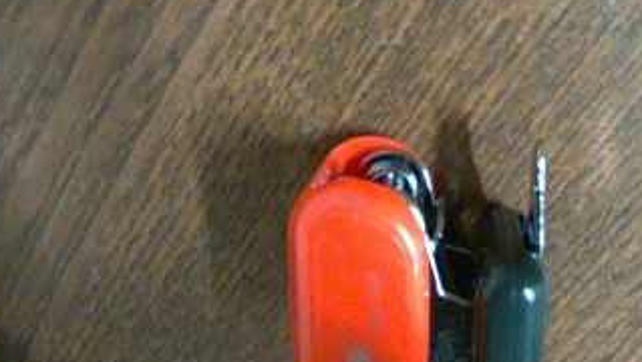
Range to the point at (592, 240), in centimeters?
8.4cm
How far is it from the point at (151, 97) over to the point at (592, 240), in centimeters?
6.3cm
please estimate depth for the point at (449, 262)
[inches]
3.4in
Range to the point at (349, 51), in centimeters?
8.4cm
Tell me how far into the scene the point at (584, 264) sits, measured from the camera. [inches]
3.4in
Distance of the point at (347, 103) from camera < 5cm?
no
